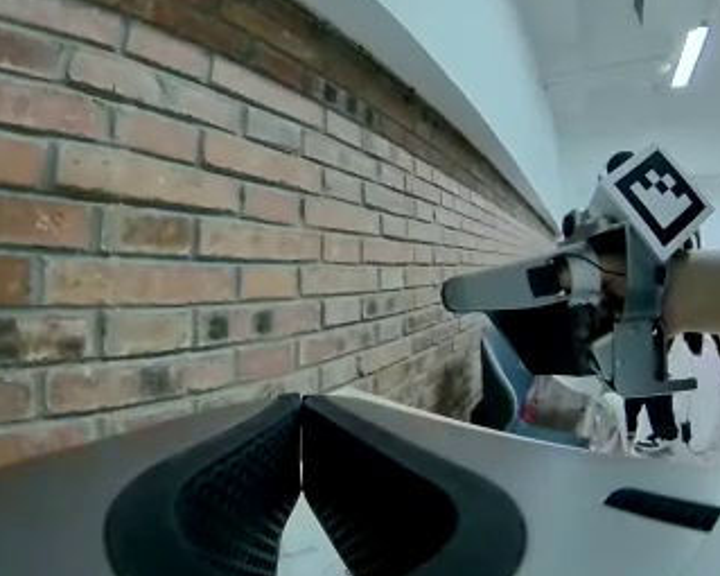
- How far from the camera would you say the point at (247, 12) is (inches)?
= 16.0
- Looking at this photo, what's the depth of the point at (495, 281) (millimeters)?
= 237
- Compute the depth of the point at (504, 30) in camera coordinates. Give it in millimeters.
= 1422
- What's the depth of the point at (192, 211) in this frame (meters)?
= 0.385
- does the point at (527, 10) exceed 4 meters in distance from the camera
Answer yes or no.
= No
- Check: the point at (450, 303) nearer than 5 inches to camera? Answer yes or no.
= No
